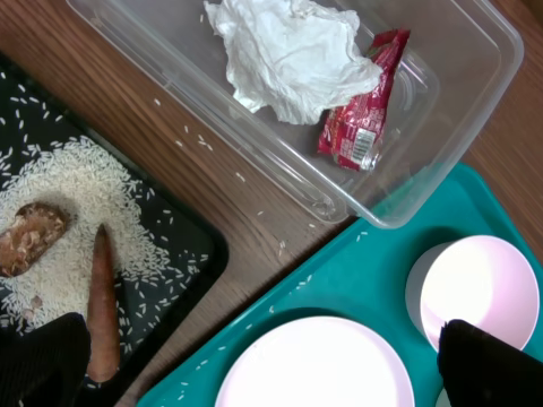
<question>How much deeper does pixel (14, 239) sit in the image than pixel (529, 361), in m?</question>
<answer>Estimated 0.206 m.</answer>
<question>What's the range from the camera to pixel (117, 131), in m?</question>
<answer>Around 0.316 m.</answer>
<question>Determine whether pixel (183, 338) is located at a distance greater than 0.5 m from the camera. Reply YES or NO.</question>
<answer>NO</answer>
